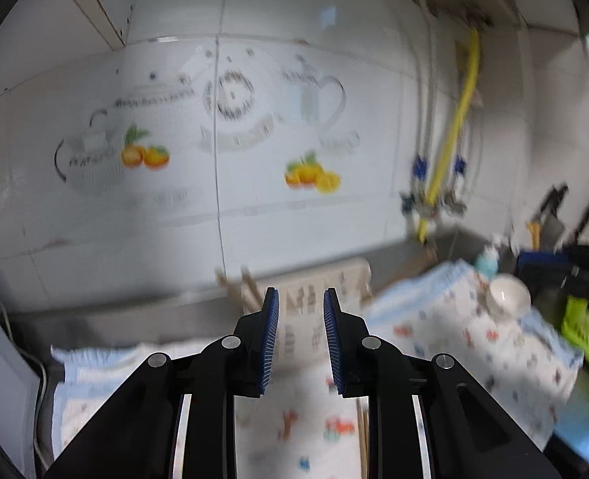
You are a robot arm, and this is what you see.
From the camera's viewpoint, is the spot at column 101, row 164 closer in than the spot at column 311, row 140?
Yes
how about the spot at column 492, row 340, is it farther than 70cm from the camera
No
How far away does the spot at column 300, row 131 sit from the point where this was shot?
32.8cm
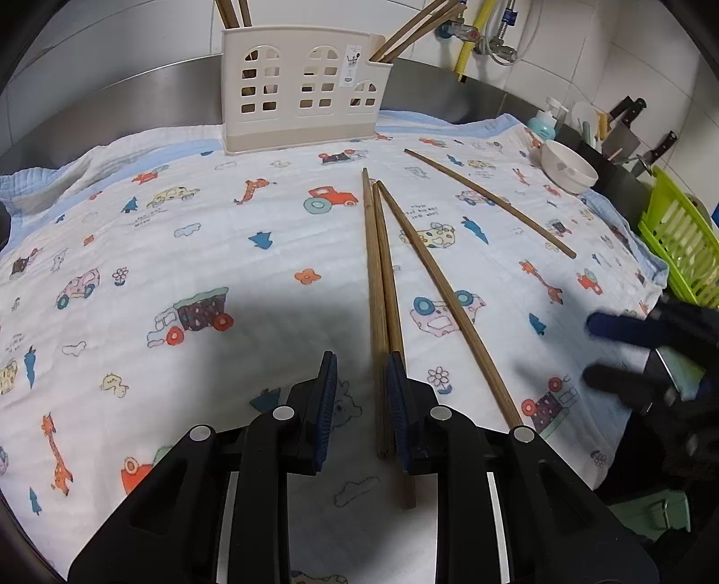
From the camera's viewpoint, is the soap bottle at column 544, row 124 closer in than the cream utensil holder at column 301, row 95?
No
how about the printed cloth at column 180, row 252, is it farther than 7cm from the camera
Yes
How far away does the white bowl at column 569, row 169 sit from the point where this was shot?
34.4cm
